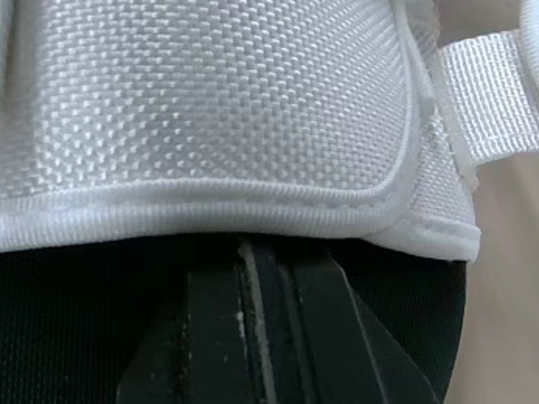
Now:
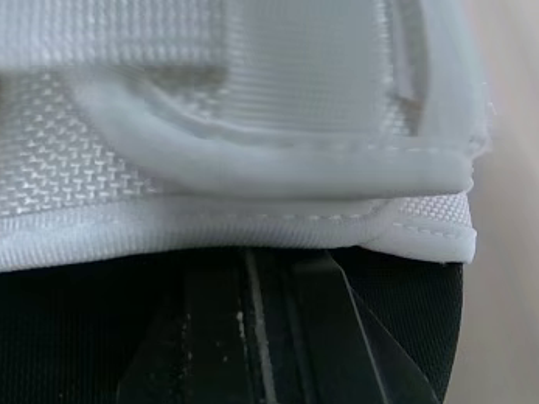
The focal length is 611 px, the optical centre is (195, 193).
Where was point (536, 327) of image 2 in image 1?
[532, 321]
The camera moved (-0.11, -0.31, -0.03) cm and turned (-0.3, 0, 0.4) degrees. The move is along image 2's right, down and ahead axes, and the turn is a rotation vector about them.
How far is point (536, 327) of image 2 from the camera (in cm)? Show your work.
Match in image 1: (532, 321)
Lens distortion: small
With the camera's turn undone = (532, 321) rotated by (0.3, 0, -0.4) degrees = (533, 315)
Shift in y = 315 − 327 = -12 px
Pixels from centre = 315 − 193 = 122 px
Depth = (focal length × move down − pixels from centre × move ahead) ÷ shift = (611 × (-0.31) − 122 × (-0.03)) ÷ (-12) = (-189.41 − (-3.66)) ÷ (-12) = -185.75 ÷ (-12) = 15.5 cm
